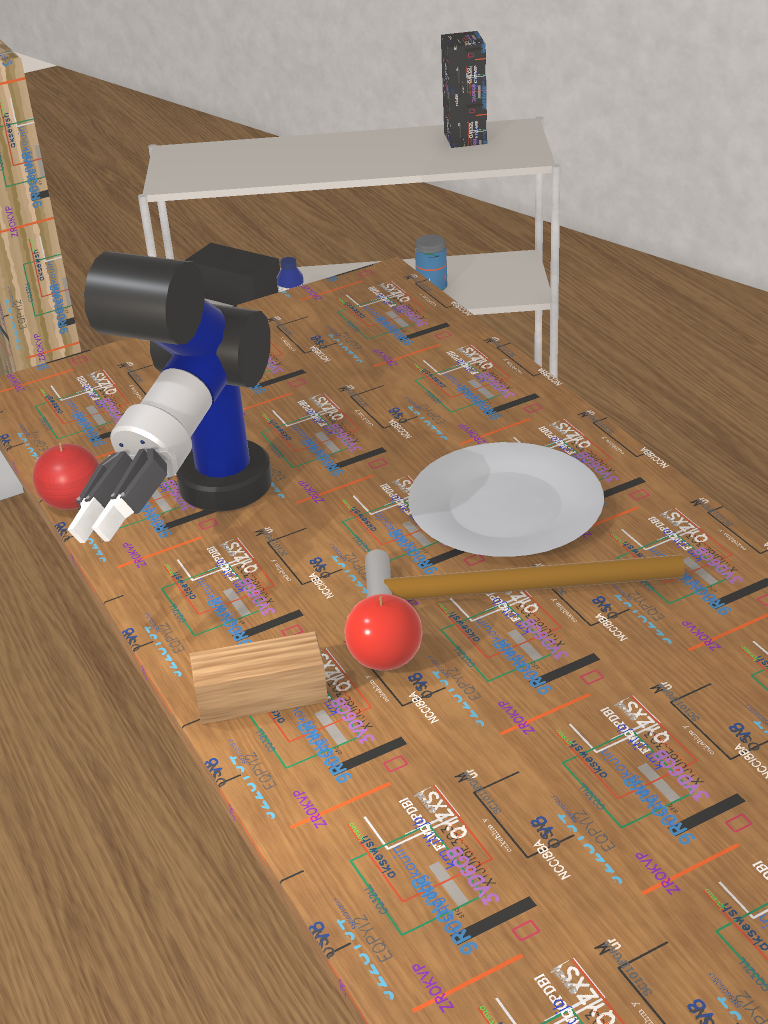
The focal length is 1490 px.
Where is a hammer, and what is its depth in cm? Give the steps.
Location: (517, 577)
Opposite edges: (366, 573), (660, 579)
Span in the image = √((660 - 366)² + (579 - 573)²) = 294 px
Physical span ≈ 31.6 cm
Distance from the camera = focal length · physical span / span in the image = 1490 · 31.6 / 294 = 160.1 cm
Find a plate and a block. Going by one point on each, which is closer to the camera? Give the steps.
Plate: pixel (506, 499), depth ≈ 173.0 cm
Block: pixel (258, 677), depth ≈ 144.2 cm
Compare the depths: 144.2 < 173.0
Closer to the camera: block
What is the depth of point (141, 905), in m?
2.459
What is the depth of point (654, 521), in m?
1.687
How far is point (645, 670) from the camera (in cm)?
149.0
